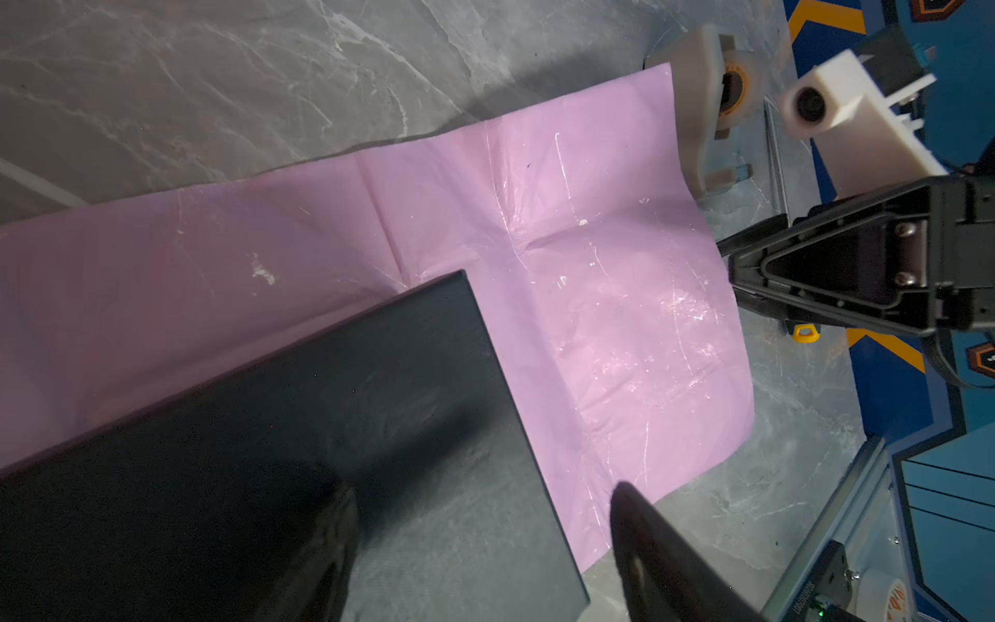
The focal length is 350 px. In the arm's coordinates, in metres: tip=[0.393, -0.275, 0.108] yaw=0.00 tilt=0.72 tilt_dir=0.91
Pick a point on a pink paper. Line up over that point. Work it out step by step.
Pink paper: at (153, 290)
Where the gripper would land: (448, 477)
Gap right in the picture ~ -0.095 m
Gap up in the picture ~ 0.061 m
Picture right, in the arm's axes = (cos(yaw), sin(yaw)) = (cos(0.00), sin(0.00)) = (1.000, 0.000)
Picture up, in the arm's axes = (-sin(yaw), cos(yaw)) = (0.000, 1.000)
Move = gap right * picture right + gap up * picture up = -0.095 * (1.000, 0.000) + 0.061 * (0.000, 1.000) = (-0.095, 0.061) m
New position = tip + move = (0.393, -0.275) + (-0.095, 0.061) = (0.298, -0.214) m
Length of the move = sqrt((-0.095)**2 + 0.061**2) = 0.113 m
Lined up already (within 0.02 m)? 0.113 >= 0.02, so no
